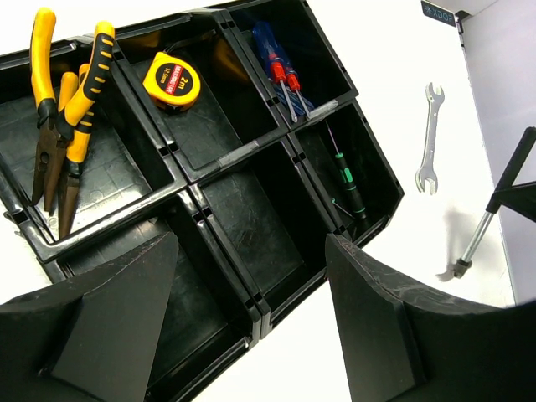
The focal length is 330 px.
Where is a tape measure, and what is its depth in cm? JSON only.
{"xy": [172, 81], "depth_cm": 34.9}
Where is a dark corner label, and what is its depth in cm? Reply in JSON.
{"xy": [441, 14], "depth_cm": 67.7}
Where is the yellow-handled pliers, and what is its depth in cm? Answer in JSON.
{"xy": [56, 126], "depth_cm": 26.4}
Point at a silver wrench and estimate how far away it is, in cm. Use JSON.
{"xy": [425, 175], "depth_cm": 55.6}
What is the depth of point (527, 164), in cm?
65.1
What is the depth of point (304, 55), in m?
0.412
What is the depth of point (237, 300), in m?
0.295
